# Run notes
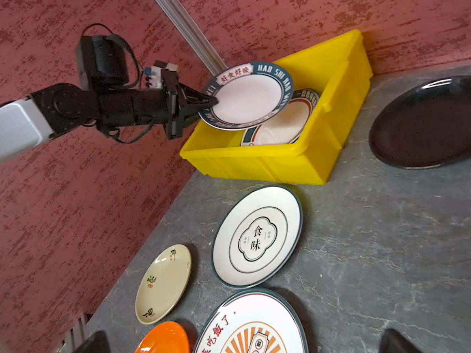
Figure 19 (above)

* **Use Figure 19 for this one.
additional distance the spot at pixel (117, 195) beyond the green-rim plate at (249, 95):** 181 mm
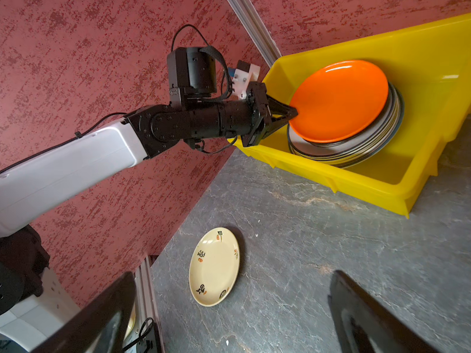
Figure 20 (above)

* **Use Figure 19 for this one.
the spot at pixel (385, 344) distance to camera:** 83 mm
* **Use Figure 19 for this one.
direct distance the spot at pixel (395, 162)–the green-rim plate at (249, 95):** 292 mm
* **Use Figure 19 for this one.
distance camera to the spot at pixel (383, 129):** 403 mm
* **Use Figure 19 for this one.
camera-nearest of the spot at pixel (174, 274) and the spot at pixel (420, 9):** the spot at pixel (420, 9)
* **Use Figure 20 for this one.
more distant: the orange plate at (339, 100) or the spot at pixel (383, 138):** the orange plate at (339, 100)
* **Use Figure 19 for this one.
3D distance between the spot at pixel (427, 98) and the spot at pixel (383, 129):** 68 mm
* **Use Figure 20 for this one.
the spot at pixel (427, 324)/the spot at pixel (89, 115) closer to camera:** the spot at pixel (427, 324)
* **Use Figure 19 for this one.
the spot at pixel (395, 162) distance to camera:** 355 mm
